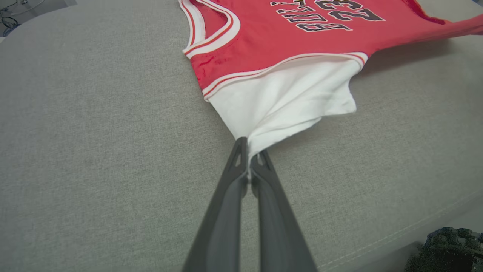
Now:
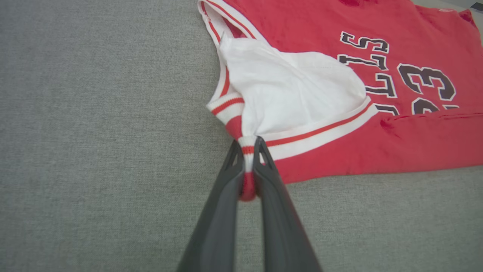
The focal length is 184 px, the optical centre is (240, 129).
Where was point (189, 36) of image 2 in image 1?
[176, 44]
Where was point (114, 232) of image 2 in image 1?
[156, 180]
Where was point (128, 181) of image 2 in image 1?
[158, 143]
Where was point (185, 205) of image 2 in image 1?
[203, 149]
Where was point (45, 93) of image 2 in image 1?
[82, 104]
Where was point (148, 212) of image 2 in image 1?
[178, 160]
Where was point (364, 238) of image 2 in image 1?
[345, 144]
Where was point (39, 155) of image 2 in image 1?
[88, 143]
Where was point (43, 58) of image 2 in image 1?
[74, 83]
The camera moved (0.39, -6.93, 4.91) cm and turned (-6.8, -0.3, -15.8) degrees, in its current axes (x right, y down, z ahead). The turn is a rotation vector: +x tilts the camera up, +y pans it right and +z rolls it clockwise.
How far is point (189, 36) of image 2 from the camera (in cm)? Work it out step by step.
In image 1: (176, 44)
Lens distortion: small
Without the rotation = (176, 44) rotated by (6.8, 0.3, 15.8) degrees = (203, 1)
Parallax in y = 1 − 36 = -35 px
Pixels from centre = 1 − 129 = -128 px
Depth = (focal length × move down − pixels from centre × move ahead) ÷ parallax = (184 × (-6.93) − (-128) × 4.91) ÷ (-35) = (-1275.12 − (-628.48)) ÷ (-35) = -646.64 ÷ (-35) = 18.5 cm
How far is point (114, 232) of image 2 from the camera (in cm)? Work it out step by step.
In image 1: (156, 180)
Lens distortion: too large to triangulate
Estimated depth ≈ 12.6 cm
